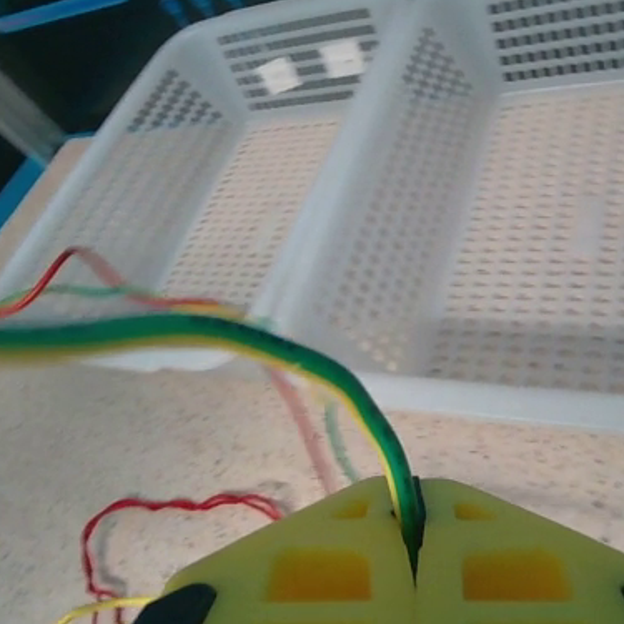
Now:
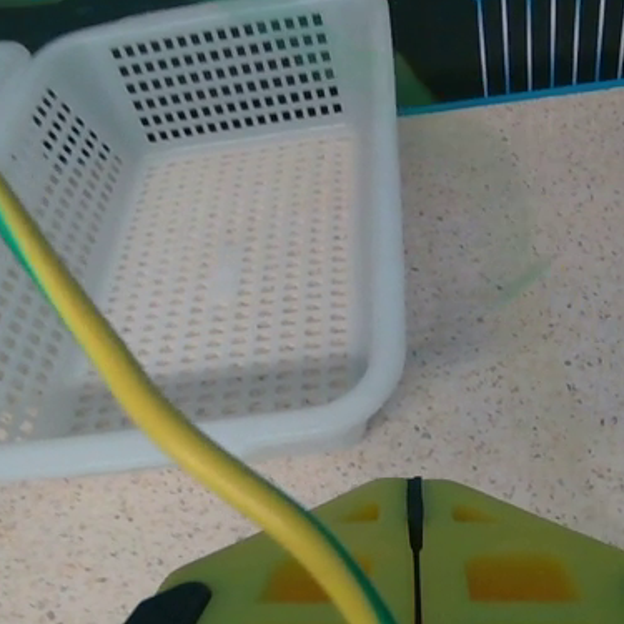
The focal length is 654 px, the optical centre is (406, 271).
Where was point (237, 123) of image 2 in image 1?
[600, 65]
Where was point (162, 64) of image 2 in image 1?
[533, 1]
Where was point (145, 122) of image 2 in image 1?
[505, 61]
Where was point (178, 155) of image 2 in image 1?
[533, 96]
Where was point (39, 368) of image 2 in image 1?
[406, 297]
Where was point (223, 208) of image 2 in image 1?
[582, 156]
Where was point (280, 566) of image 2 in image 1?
on the gripper
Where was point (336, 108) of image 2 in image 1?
out of view
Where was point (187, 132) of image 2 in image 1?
[546, 72]
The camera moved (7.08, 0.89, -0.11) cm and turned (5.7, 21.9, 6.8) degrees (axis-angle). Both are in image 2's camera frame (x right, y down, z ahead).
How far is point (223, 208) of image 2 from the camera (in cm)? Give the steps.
In image 1: (582, 156)
Lens distortion: small
With the camera's turn undone = (582, 156) rotated by (-5.7, -21.9, -6.8) degrees = (317, 220)
Disparity in x = 317 - 223 = 94 px
Pixels from centre = 317 - 406 = -89 px
Depth = (focal length * move right - pixels from centre * move ahead) / disparity = (654 * 7.08 - (-89) * (-0.11)) / 94 = (4630.32 - 9.79) / 94 = 4620.53 / 94 = 49.2 cm
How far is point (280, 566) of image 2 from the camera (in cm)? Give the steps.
In image 1: it moves with the camera, so can't triangulate
Estimated depth ≈ 7.0 cm
